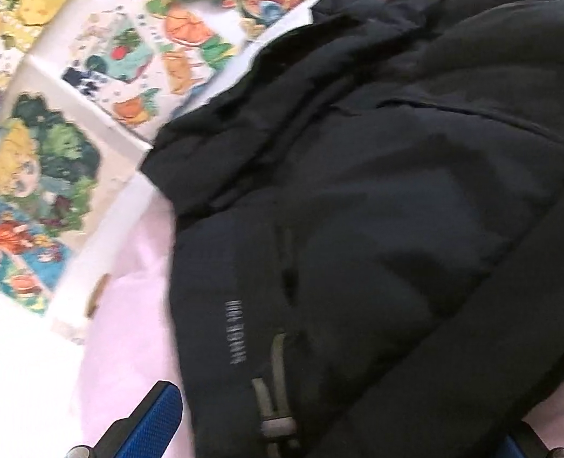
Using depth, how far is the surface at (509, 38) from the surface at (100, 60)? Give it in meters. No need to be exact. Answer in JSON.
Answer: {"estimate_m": 0.70}
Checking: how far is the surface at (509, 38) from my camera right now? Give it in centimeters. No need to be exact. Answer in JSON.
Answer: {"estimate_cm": 16}
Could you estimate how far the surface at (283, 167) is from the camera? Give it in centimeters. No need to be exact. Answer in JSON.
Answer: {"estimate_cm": 35}
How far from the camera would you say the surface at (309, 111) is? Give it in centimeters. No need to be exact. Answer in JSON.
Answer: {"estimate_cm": 35}
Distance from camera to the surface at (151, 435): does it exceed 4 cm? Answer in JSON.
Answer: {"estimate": true}
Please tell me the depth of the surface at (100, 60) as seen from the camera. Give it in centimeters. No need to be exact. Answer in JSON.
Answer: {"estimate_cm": 55}
